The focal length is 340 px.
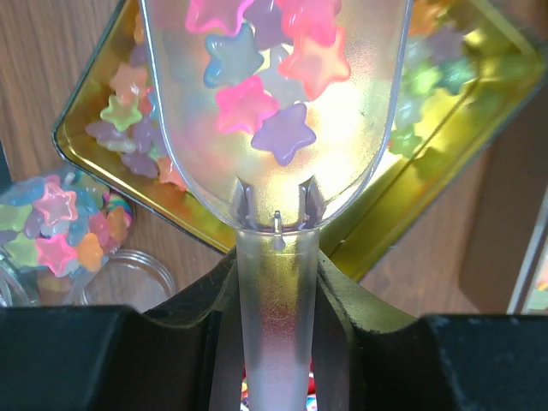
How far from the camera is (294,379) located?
0.378ft

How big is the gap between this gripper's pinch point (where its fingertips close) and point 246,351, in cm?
4.8

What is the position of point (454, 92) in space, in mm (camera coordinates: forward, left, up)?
(197, -102, 70)

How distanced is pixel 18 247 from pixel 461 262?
0.930 feet

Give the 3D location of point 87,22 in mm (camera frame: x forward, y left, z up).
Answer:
(185, 107, 105)

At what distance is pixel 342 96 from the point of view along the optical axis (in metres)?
0.08

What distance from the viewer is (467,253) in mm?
243

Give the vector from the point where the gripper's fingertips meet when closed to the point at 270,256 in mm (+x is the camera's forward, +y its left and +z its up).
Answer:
(-53, 2, 5)

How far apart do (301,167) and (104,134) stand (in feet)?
0.47

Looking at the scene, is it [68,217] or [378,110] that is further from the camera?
[68,217]

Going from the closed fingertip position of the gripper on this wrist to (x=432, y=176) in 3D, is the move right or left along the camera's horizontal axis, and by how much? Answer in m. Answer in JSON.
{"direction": "right", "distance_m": 0.084}

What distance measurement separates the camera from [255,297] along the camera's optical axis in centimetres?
10.3

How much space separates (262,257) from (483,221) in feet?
0.63

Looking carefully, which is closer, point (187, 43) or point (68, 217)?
point (187, 43)

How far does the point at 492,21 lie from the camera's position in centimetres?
15.6

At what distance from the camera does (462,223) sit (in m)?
0.24

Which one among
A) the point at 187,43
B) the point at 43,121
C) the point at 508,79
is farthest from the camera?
the point at 43,121

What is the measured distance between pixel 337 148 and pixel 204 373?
0.06 m

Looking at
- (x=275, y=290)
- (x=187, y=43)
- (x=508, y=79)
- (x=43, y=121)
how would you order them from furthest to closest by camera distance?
(x=43, y=121), (x=508, y=79), (x=275, y=290), (x=187, y=43)

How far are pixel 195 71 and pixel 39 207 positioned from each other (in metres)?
0.14

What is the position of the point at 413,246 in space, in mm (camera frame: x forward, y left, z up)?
(242, -96, -25)

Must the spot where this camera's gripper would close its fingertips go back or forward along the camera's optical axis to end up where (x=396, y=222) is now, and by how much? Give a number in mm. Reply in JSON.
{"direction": "forward", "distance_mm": 38}

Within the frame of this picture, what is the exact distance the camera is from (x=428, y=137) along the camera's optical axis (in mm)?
206

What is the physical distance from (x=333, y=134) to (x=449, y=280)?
0.22 m

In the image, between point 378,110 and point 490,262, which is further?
point 490,262

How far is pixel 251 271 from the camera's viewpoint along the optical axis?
0.328 feet

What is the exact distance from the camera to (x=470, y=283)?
0.24 meters
